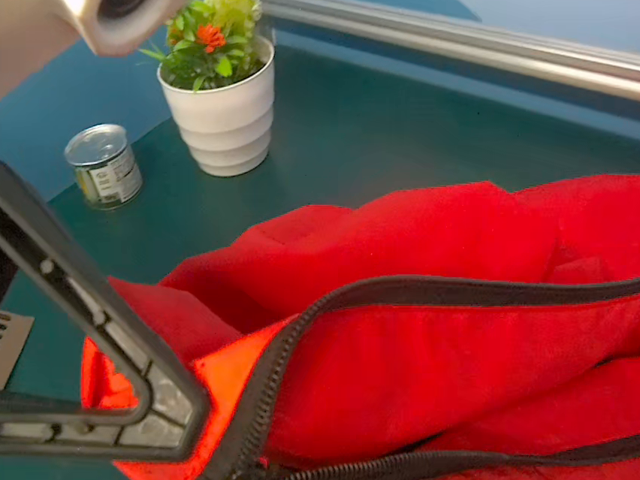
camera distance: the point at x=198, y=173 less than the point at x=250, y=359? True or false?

false

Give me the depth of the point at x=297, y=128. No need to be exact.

About 67 cm.

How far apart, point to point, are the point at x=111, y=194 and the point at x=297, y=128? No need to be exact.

Estimated: 25 cm.

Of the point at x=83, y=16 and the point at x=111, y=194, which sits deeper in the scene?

It would be the point at x=111, y=194.

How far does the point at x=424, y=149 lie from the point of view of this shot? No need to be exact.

Close to 62 cm.

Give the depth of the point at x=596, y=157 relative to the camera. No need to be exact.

That's 59 cm.

